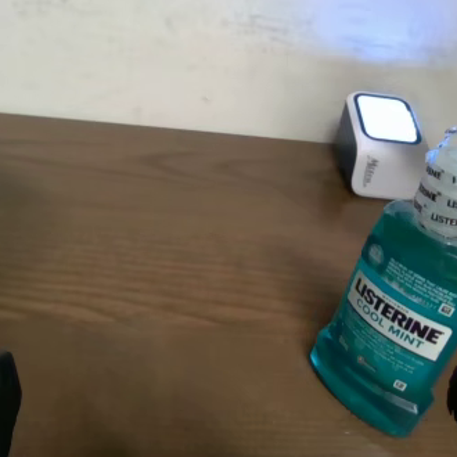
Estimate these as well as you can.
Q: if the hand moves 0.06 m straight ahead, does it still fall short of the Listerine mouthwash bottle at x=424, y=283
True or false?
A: true
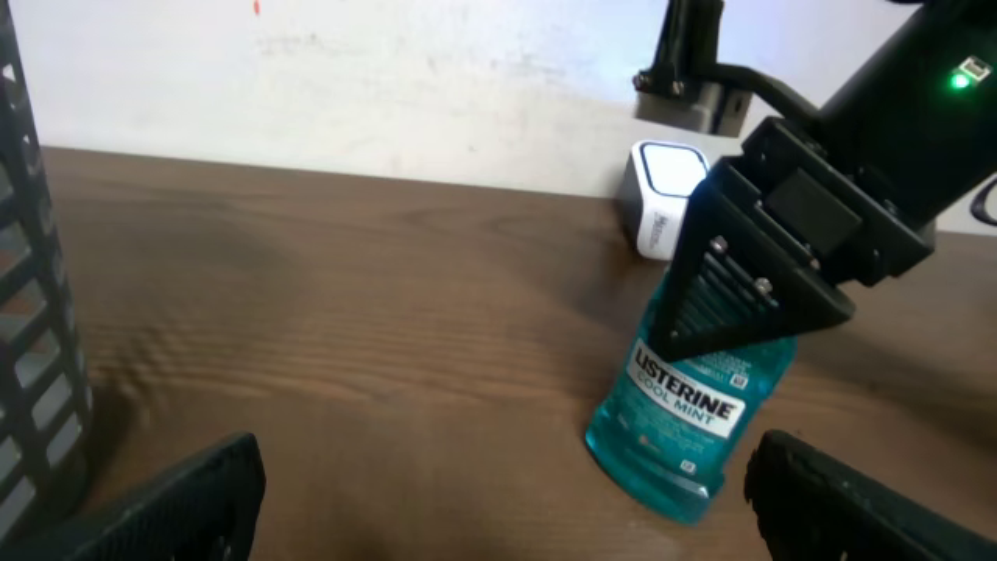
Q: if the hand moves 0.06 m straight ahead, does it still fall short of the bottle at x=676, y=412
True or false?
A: true
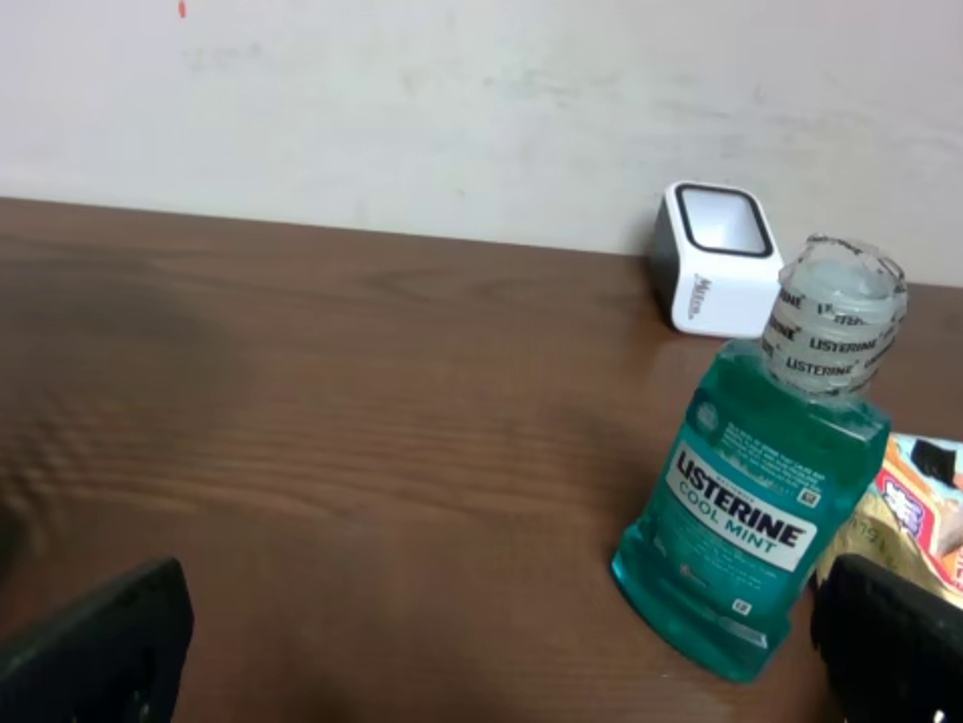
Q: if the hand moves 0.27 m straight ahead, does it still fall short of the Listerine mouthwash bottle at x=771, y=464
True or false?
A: false
